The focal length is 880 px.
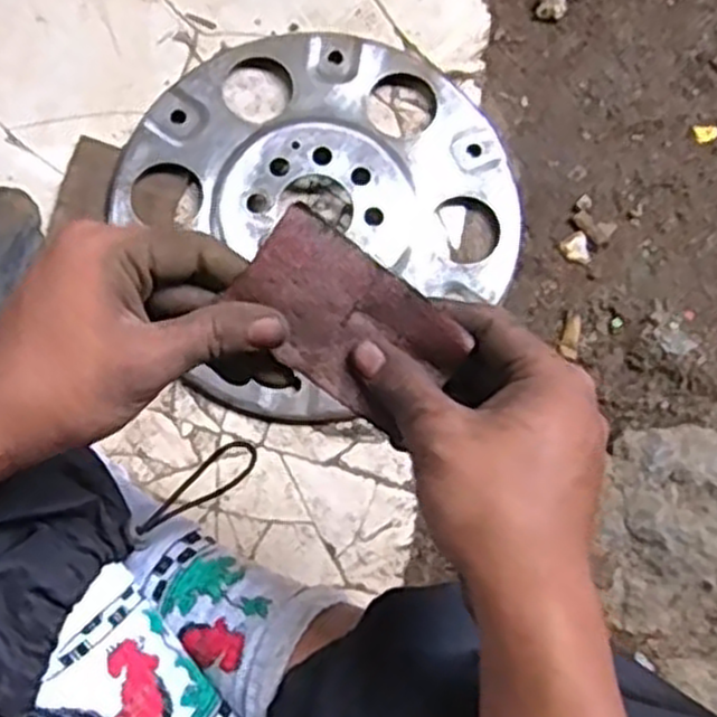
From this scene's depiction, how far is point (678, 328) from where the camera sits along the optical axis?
0.58m

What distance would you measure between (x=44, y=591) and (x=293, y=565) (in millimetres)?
182

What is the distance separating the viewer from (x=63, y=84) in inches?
23.94

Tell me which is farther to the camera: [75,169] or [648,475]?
[75,169]

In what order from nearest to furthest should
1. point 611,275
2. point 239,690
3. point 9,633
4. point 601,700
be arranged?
point 601,700, point 9,633, point 239,690, point 611,275

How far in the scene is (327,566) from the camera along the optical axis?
543 millimetres

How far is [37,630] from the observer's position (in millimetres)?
388

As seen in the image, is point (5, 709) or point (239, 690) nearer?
point (5, 709)

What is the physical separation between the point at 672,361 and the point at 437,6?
0.30m

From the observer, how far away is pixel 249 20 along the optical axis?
0.62 meters

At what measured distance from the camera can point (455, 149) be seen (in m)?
0.59

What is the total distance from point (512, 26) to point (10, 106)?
356 millimetres

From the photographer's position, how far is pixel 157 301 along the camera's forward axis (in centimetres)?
36.4

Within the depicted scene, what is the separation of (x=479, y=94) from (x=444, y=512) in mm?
380

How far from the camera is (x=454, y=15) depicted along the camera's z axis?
24.81 inches

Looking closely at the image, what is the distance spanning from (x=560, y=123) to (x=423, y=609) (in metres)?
0.36

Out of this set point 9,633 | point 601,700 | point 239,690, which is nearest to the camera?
point 601,700

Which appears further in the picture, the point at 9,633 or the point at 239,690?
the point at 239,690

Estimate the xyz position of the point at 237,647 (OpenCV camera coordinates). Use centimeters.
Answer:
(-6.0, 14.3, 43.5)

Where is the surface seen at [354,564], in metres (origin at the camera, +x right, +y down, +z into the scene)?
(-0.003, 0.127, 0.543)

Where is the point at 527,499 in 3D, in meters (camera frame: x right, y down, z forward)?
(0.061, 0.051, 0.318)

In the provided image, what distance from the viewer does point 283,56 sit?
0.61 m

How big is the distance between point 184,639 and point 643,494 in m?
0.28
